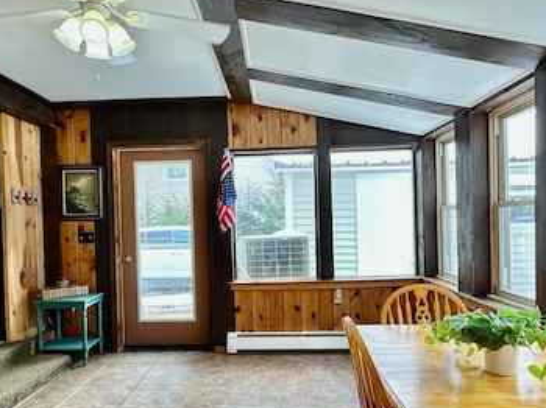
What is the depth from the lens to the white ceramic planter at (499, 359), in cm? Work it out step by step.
Edge pixels: (484, 360), (518, 360)
Actual span across the line of sight ≈ 12.5 cm
Span in the image = 518 − 484 = 34 px
Focal length ≈ 470 px
Distance = focal length × actual span / span in the image = 470 × 12.5 / 34 = 172.8 cm
